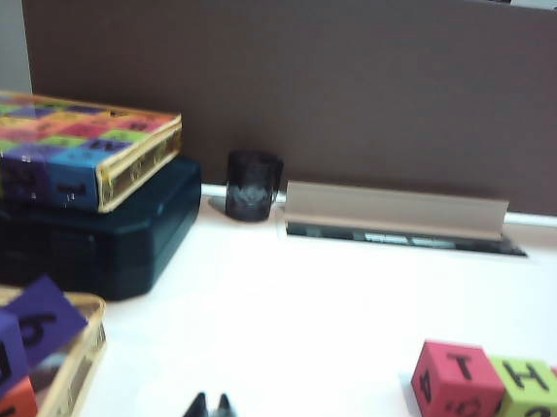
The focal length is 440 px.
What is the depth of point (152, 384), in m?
0.38
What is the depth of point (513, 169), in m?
0.74
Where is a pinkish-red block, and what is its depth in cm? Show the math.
Pixel: (458, 389)
Edge pixels: (411, 380), (504, 391)
Size in the image = √((504 - 411)² + (391 - 380)²) = 94 px
Real size ≈ 7.6 cm
Distance from the camera = focal length · real size / size in the image = 440 · 7.6 / 94 = 35.6 cm
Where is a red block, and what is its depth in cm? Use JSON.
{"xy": [11, 415], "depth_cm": 29.7}
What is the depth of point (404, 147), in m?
0.72
